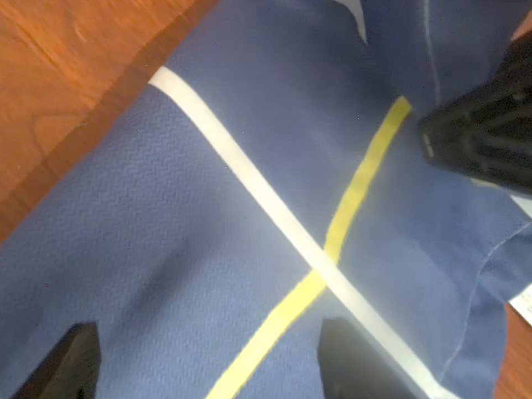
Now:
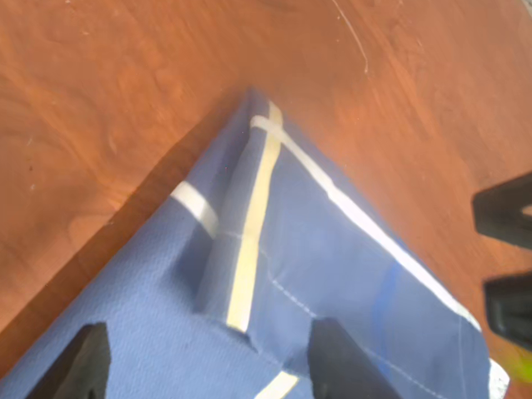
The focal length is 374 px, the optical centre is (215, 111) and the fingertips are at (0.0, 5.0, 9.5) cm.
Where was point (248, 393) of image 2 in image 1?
[260, 308]
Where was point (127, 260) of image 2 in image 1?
[98, 156]
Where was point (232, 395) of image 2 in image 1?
[240, 311]
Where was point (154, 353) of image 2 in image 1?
[138, 261]
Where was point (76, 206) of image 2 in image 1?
[41, 104]
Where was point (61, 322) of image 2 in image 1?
[26, 226]
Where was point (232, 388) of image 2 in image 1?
[240, 304]
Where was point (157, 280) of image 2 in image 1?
[132, 175]
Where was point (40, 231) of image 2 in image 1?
[0, 133]
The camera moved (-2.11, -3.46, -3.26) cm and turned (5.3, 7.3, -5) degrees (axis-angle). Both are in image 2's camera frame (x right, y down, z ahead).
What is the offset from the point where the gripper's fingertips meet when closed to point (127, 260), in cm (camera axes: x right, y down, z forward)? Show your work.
In image 1: (98, 156)
Lens distortion: small
Without the rotation = (98, 156) rotated by (-5.3, -7.3, 5) degrees = (36, 182)
Shift in x = 36 − 127 = -91 px
Pixels from centre = 36 − 215 = -179 px
Depth = (focal length × move right − pixels from centre × move ahead) ÷ shift = (374 × (-2.11) − (-179) × (-3.26)) ÷ (-91) = (-789.14 − 583.54) ÷ (-91) = -1372.68 ÷ (-91) = 15.1 cm
Right of the camera ≈ -3.6 cm
Down from the camera ≈ 5.6 cm
Offset = (right, down, depth) − fingertips = (-3.6, 5.6, 15.1) − (0.0, 5.0, 9.5) = (-3.6, 0.6, 5.6) cm
Would closing now pinch that exact spot? no
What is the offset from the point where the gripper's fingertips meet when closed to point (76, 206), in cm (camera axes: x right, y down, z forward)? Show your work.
In image 1: (41, 104)
Lens distortion: small
Without the rotation = (41, 104) rotated by (-5.3, -7.3, 5) degrees = (-21, 121)
Shift in x = -21 − 76 = -97 px
Pixels from centre = -21 − 215 = -236 px
Depth = (focal length × move right − pixels from centre × move ahead) ÷ shift = (374 × (-2.11) − (-236) × (-3.26)) ÷ (-97) = (-789.14 − 769.36) ÷ (-97) = -1558.5 ÷ (-97) = 16.1 cm
Right of the camera ≈ -6.0 cm
Down from the camera ≈ 3.8 cm
Offset = (right, down, depth) − fingertips = (-6.0, 3.8, 16.1) − (0.0, 5.0, 9.5) = (-6.0, -1.2, 6.6) cm
Would closing now pinch that exact spot? no
